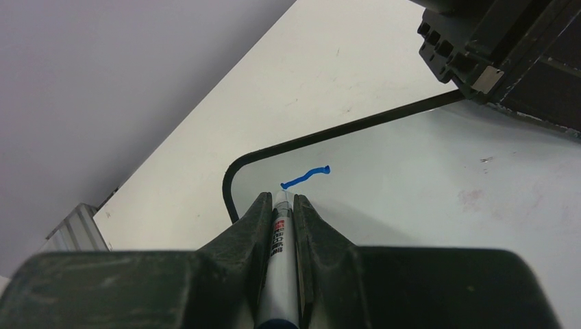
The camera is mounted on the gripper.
Prompt: How far off is the spot at [449, 103] from whoever took this picture? Tell me briefly.
Response: It's 0.163 metres away.

Prompt: Report the depth value at the spot at [190, 192]. Tell me briefly.
Response: Estimated at 0.491 metres.

Prompt: Which one is deeper in the image, the spot at [514, 131] or the spot at [131, 142]? Tell me briefly.
Response: It would be the spot at [131, 142].

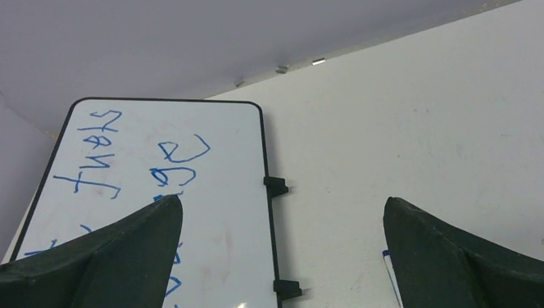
Prompt: How far off is the spot at [537, 33] from whoever took this picture? Tell me briefly.
Response: It's 0.489 metres away.

Prompt: Report the depth value at the spot at [455, 32]. Tell me briefly.
Response: Estimated at 0.557 metres.

Prompt: Which one is deeper in the image, the spot at [99, 84] or the spot at [242, 307]? Tell me briefly.
Response: It would be the spot at [99, 84].

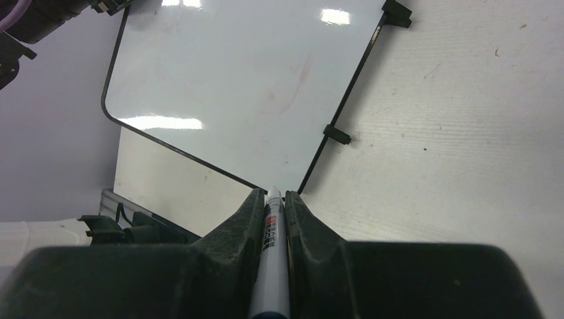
Prompt: How far off is the spot at [438, 151] from whoever took this picture? Tell me briefly.
Response: It's 0.308 metres away.

Prompt: Report the depth value at the spot at [244, 153]. Tell me briefly.
Response: Estimated at 0.379 metres.

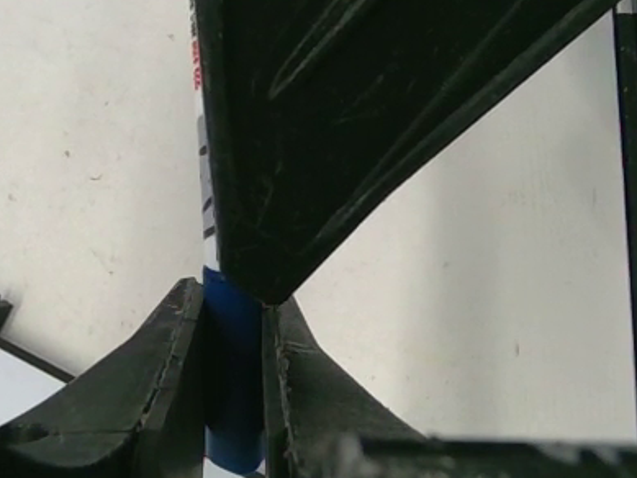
Prompt: How far off is the spot at [593, 300] from whoever took this picture? Tell me briefly.
Response: It's 0.385 metres away.

Prompt: Report the depth value at the spot at [159, 357]. Tell me briefly.
Response: Estimated at 0.100 metres.

